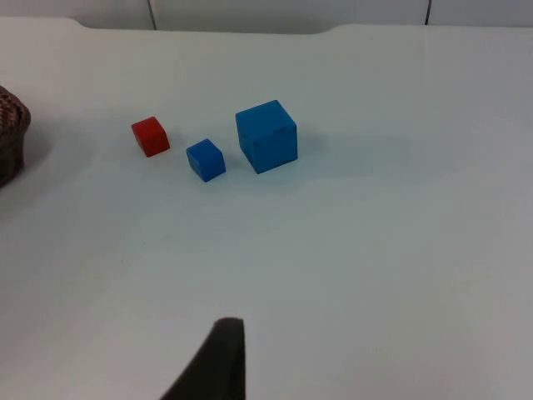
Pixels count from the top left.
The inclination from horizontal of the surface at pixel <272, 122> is 0 degrees.
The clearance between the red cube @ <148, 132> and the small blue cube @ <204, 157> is 5 centimetres.
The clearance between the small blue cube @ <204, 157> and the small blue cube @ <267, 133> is 2 centimetres.
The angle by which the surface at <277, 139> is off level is 90 degrees.
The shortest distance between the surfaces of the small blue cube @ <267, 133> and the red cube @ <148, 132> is 8 centimetres.
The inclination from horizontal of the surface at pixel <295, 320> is 0 degrees.
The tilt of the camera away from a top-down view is 42 degrees.
